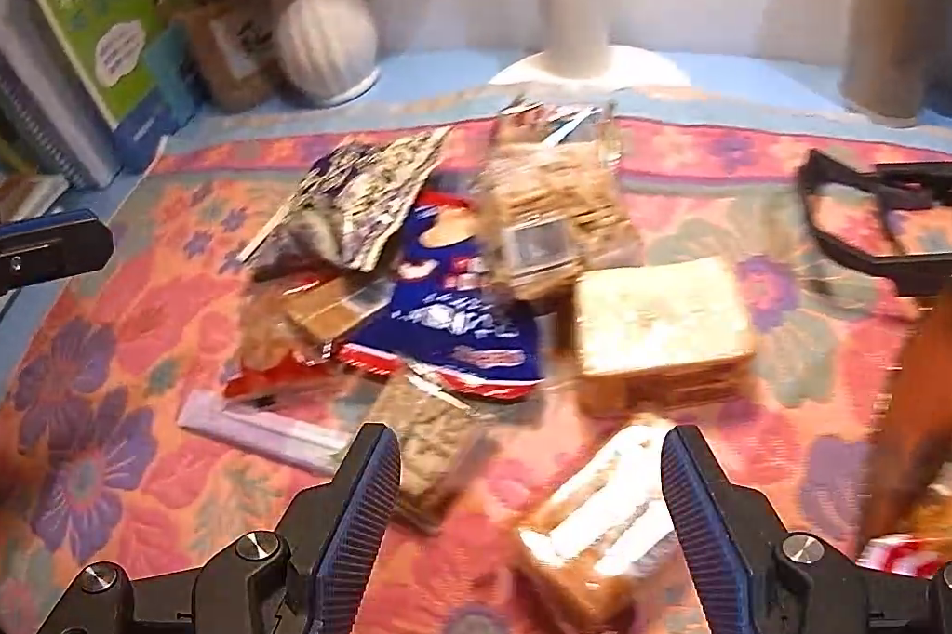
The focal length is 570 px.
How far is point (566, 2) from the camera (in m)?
0.367
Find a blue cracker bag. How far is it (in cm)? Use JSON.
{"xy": [442, 323], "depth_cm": 25.6}
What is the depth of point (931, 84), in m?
0.382
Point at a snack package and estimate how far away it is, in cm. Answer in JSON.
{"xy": [602, 534], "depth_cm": 18.2}
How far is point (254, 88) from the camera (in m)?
0.510
